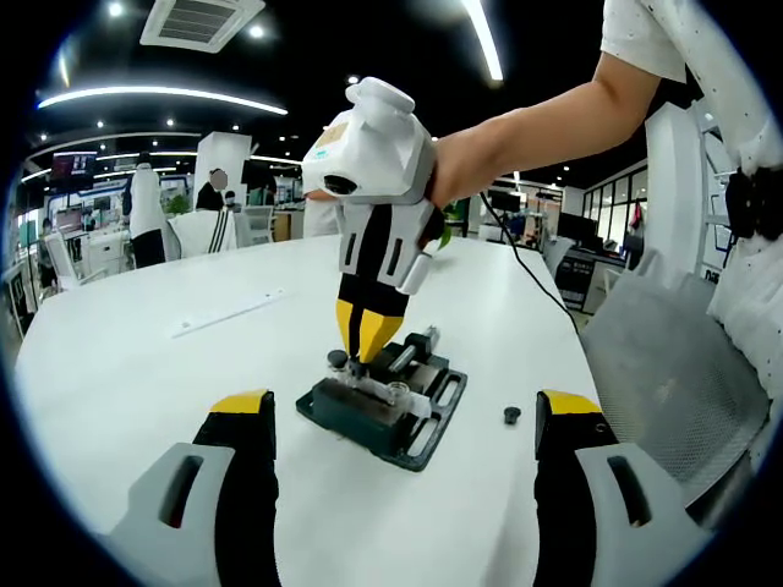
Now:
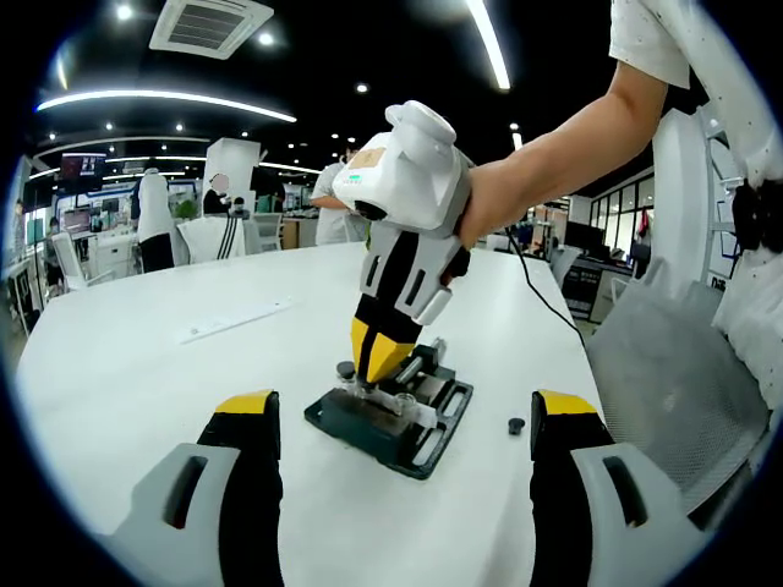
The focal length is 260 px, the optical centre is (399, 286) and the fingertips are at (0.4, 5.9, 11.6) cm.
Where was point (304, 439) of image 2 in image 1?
[295, 431]
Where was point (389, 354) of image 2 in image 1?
[378, 329]
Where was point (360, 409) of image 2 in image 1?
[351, 398]
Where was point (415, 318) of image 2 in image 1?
[399, 287]
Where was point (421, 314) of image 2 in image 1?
[404, 282]
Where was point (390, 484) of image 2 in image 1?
[385, 477]
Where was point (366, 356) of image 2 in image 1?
[355, 337]
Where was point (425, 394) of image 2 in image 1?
[418, 383]
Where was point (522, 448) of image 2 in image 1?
[520, 440]
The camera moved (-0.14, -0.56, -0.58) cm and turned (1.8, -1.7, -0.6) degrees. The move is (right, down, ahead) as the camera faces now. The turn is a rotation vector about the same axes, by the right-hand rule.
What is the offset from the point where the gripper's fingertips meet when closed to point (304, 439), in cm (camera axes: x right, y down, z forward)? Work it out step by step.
In image 1: (295, 431)
Lens distortion: too large to triangulate
Estimated depth ≈ 20.7 cm
Right of the camera ≈ -9.3 cm
Down from the camera ≈ 14.9 cm
From the fingertips = (right, down, depth) - fingertips = (-9.3, 14.9, 20.7) - (0.4, 5.9, 11.6) = (-9.7, 9.0, 9.1) cm
Would closing now pinch that exact spot? no
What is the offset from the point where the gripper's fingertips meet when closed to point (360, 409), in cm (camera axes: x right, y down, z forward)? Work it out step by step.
In image 1: (351, 398)
Lens distortion: small
Without the rotation = (351, 398) rotated by (-1.8, 1.7, 0.6) degrees = (357, 407)
Shift in x = 357 - 360 = -3 px, too small to triangulate
Estimated depth ≈ 20.6 cm
Right of the camera ≈ -3.4 cm
Down from the camera ≈ 10.7 cm
From the fingertips = (right, down, depth) - fingertips = (-3.4, 10.7, 20.6) - (0.4, 5.9, 11.6) = (-3.8, 4.8, 9.0) cm
Would closing now pinch that exact spot? no
